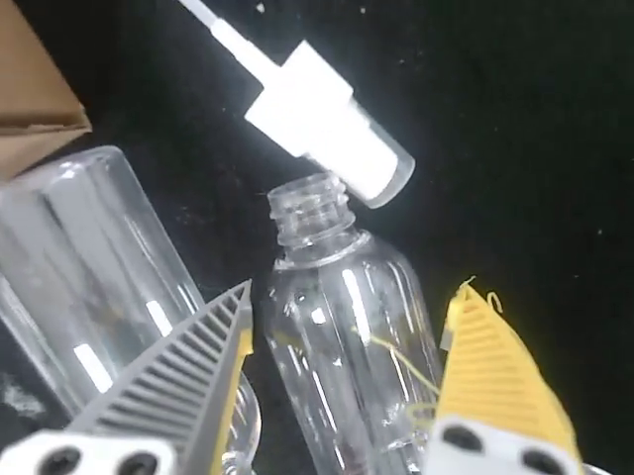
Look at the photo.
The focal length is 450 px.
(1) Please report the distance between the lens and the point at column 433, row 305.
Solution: around 5.8in
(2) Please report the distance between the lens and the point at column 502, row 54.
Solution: around 5.1in
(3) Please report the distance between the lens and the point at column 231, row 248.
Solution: around 5.8in
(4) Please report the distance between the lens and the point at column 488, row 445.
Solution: around 2.9in
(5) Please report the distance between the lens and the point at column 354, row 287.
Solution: around 4.3in
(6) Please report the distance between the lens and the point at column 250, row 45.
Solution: around 5.1in
